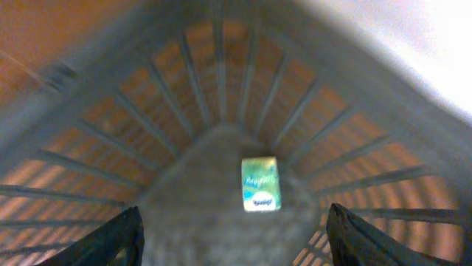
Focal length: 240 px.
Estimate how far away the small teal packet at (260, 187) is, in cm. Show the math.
Real size ≈ 7.9 cm
Opposite edges: (259, 157), (262, 210)
Size in pixels = √((262 − 259)² + (210 − 157)²) = 53 px
Distance from the camera = focal length × real size / size in pixels = 240 × 7.9 / 53 = 35.8 cm
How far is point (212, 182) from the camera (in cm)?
38.7
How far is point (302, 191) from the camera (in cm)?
38.1
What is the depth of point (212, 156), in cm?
40.0
